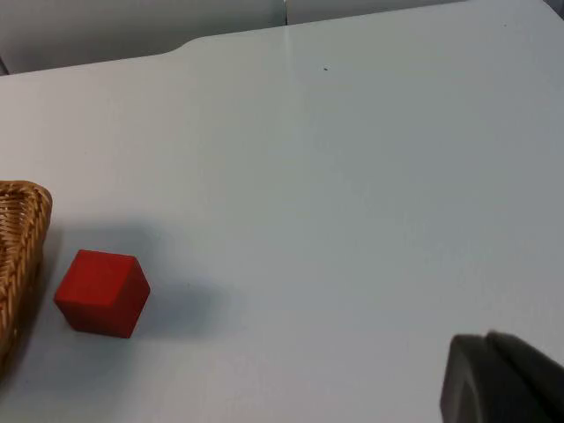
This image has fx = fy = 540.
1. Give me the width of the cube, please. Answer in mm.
68
